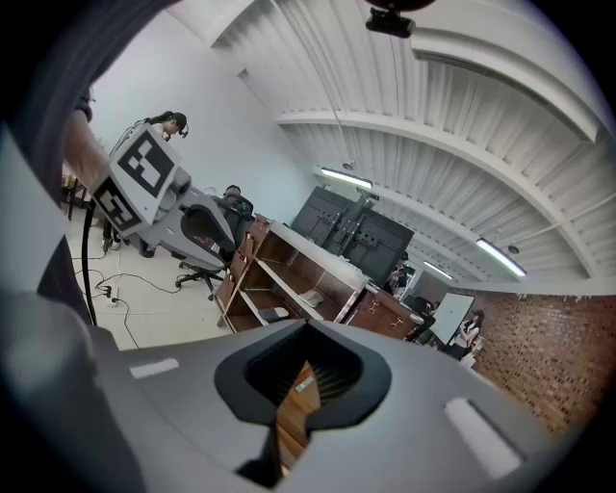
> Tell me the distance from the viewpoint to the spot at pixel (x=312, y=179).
3744 mm
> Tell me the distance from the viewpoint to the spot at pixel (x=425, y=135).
1050 mm
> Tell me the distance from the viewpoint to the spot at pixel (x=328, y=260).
725 mm
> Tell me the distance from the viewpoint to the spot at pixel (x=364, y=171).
2736 mm
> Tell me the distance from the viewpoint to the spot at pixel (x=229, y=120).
1737 mm
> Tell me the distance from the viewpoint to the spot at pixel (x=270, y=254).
1145 mm
